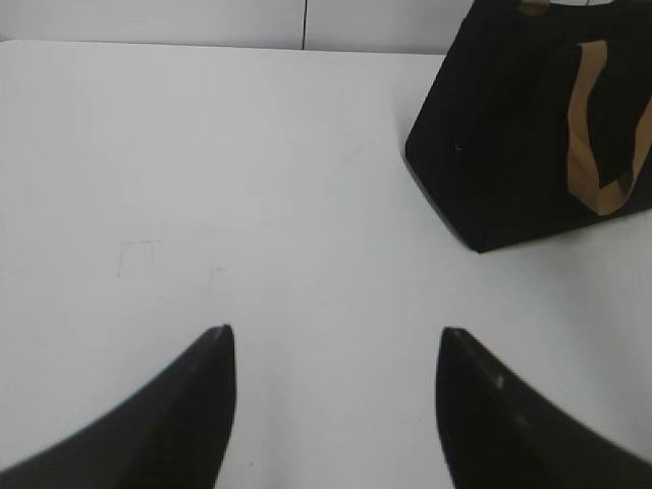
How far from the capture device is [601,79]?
35.4 cm

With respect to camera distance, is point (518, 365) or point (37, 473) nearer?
point (37, 473)

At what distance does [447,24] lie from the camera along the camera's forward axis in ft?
2.34

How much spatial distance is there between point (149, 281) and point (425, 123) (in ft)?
0.99

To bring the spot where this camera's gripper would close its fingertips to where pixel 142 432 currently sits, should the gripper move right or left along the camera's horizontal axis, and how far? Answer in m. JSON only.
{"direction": "left", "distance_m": 0.030}

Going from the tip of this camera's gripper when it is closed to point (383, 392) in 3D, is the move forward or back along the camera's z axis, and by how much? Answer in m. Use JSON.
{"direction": "forward", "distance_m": 0.258}

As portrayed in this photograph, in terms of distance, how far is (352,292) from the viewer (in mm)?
440

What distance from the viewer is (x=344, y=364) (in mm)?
393

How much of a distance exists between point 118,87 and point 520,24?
489 mm

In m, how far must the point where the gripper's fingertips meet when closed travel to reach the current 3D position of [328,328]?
0.30

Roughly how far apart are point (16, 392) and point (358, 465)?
248mm

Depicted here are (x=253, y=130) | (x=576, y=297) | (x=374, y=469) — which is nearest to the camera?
(x=374, y=469)

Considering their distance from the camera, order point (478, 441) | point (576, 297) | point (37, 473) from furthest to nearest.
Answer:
point (576, 297) → point (478, 441) → point (37, 473)

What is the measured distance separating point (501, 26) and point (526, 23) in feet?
0.07

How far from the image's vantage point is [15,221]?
47.1 cm

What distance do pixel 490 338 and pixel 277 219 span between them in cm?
22.5

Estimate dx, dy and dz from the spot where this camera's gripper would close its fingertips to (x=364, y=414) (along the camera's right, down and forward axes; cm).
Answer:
(2.3, 10.2, 24.6)

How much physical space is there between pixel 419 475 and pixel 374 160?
1.095 ft

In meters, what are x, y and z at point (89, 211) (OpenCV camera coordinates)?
(-0.232, -0.018, 0.486)

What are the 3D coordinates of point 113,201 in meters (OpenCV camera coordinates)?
(-0.213, -0.029, 0.498)

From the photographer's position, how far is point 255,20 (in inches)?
26.99

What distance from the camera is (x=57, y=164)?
0.53 meters

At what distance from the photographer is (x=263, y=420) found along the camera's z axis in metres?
0.36

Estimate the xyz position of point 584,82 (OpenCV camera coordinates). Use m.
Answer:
(0.178, -0.104, 0.352)

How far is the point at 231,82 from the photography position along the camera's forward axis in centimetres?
65.9

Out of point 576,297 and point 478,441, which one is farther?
point 576,297

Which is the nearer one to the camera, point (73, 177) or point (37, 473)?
point (37, 473)
